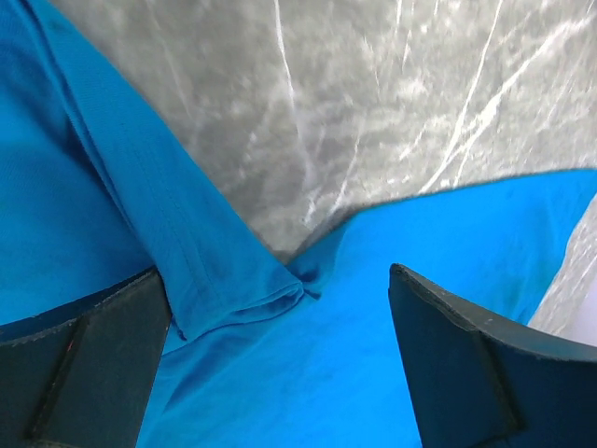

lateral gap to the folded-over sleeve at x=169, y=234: left: 4.4 cm
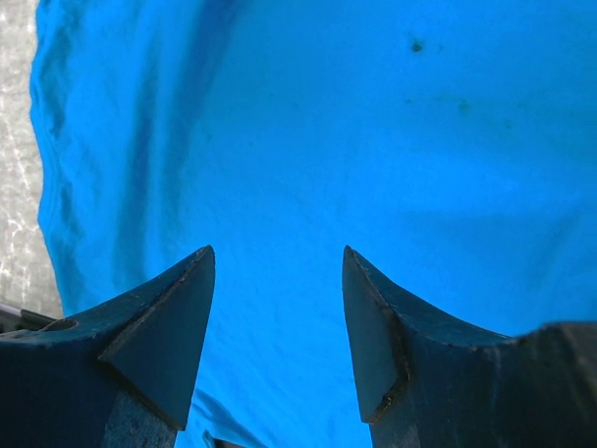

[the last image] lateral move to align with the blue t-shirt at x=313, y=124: right: 2.0 cm
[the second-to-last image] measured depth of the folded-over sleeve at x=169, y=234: 14.3 cm
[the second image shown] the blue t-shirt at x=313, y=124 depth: 27.2 cm
